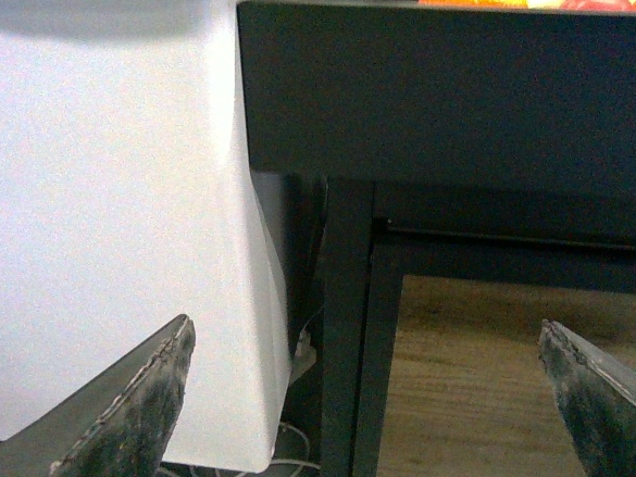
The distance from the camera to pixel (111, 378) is 7.6 centimeters.
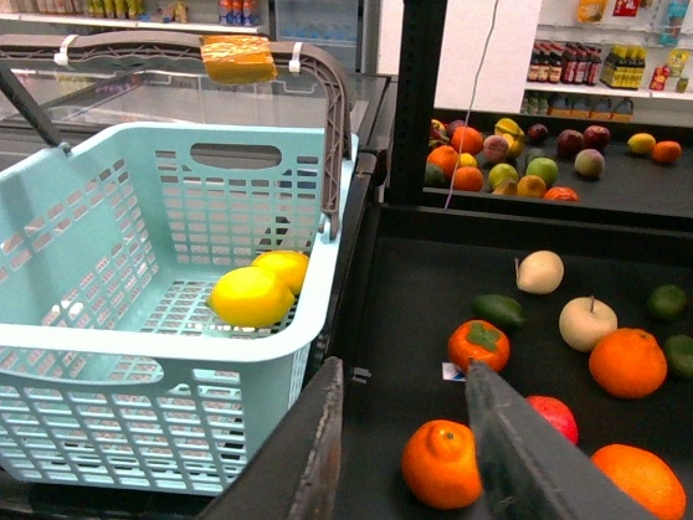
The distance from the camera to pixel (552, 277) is 86.3 centimeters.
